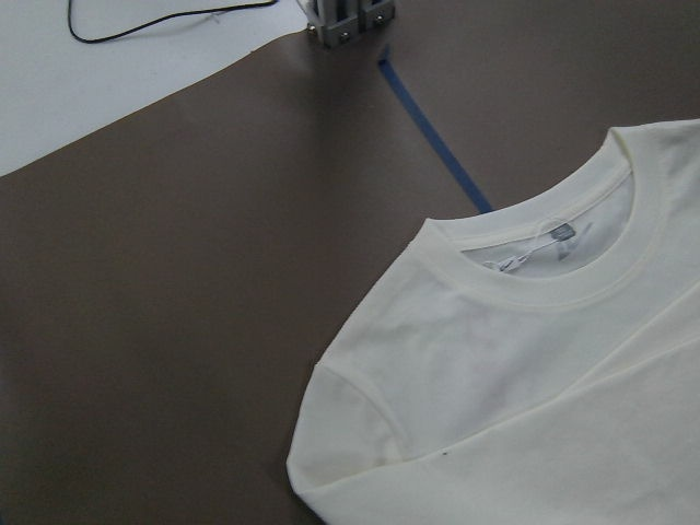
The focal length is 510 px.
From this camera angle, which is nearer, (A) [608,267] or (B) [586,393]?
(B) [586,393]

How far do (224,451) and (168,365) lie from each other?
0.070 m

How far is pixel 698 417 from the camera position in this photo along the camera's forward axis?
327 mm

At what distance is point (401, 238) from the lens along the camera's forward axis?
0.373 m

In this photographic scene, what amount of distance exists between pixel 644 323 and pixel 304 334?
0.234 metres

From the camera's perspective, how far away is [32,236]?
37.9 centimetres

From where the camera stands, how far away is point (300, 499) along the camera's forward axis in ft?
1.059

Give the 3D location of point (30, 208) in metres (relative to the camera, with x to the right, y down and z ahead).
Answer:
(-0.243, -0.043, 0.385)

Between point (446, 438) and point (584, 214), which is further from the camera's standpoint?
point (584, 214)

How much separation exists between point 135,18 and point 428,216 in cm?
42.4

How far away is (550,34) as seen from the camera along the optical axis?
1.384 ft

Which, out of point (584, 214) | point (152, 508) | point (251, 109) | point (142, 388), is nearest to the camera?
point (152, 508)

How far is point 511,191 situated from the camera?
382 mm

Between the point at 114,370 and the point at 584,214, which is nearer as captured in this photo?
the point at 114,370

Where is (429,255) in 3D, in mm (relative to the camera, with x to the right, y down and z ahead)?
(56, -7, 364)

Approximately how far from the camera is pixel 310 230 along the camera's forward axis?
14.81 inches

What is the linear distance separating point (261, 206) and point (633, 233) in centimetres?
27.3

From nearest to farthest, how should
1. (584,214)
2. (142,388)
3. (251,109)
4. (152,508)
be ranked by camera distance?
(152,508)
(142,388)
(584,214)
(251,109)

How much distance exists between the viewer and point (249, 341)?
0.353 m

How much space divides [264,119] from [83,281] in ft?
0.596

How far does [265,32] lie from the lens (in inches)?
21.86

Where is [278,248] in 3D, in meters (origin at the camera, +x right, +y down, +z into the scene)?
(-0.053, -0.012, 0.373)
